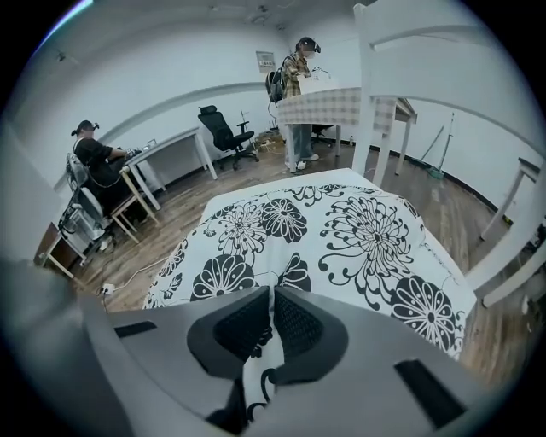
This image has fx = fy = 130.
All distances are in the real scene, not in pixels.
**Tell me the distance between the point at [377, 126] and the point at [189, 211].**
Straight line: 1.67 metres.

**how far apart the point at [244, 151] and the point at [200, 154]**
My estimate is 0.88 metres.

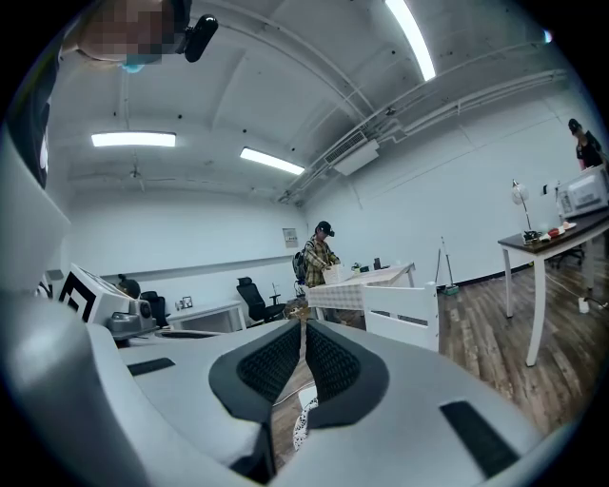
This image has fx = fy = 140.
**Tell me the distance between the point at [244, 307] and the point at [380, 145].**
Straight line: 4.55 metres.

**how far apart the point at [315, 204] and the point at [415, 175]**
My estimate is 2.64 metres.

